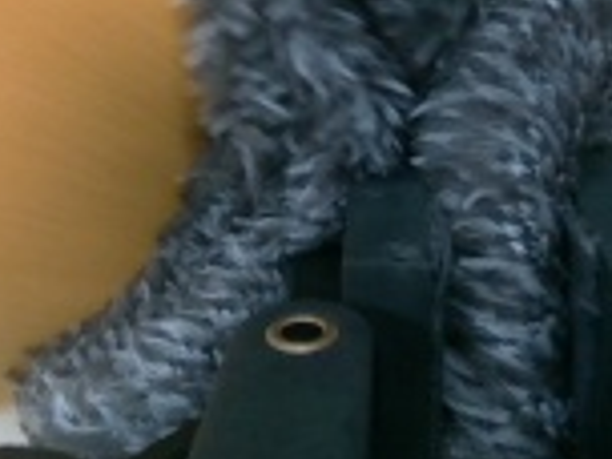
Q1. When you look at this photo, can you tell me which of the two, the point at x=159, y=34 or the point at x=412, y=344, is positioned farther away from the camera that took it?
A1. The point at x=159, y=34

Q2. Distance of the point at x=271, y=74 from the lens?
A2. 3.4 in

Q3. distance from camera to the point at x=473, y=384?
A3. 3.1 in

Q4. how far away is the point at x=412, y=215 from the camera in this shot
A4. 3.1 in

Q5. How far is the point at x=328, y=155 from where the picture was taken?
A5. 3.4 in

Q6. What is the depth value of the point at x=324, y=82?
A6. 3.3 in

